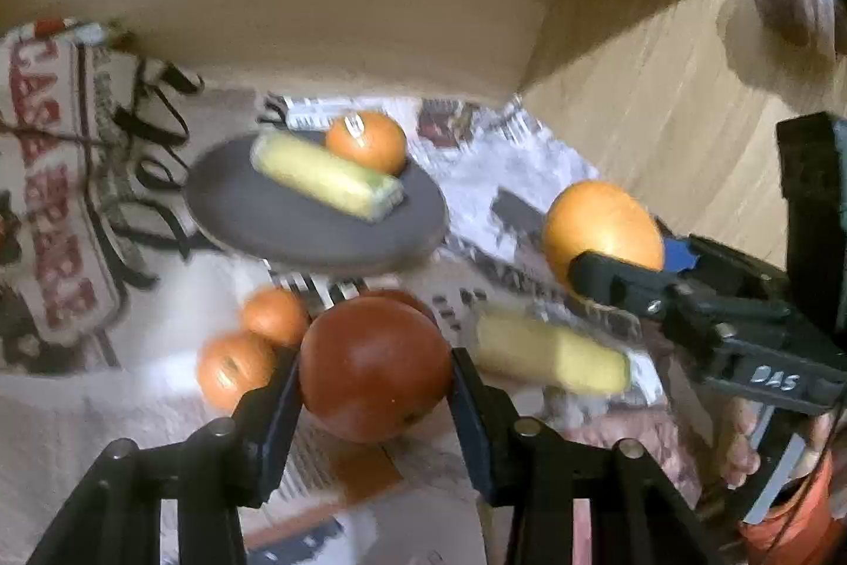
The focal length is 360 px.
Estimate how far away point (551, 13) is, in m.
0.361
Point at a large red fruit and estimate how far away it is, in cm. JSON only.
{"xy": [374, 363], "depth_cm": 9.0}
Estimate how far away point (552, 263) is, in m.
0.146
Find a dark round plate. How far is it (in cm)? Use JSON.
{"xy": [240, 208], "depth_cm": 23.5}
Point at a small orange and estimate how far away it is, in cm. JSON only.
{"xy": [370, 139], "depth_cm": 25.6}
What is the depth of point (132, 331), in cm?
16.1
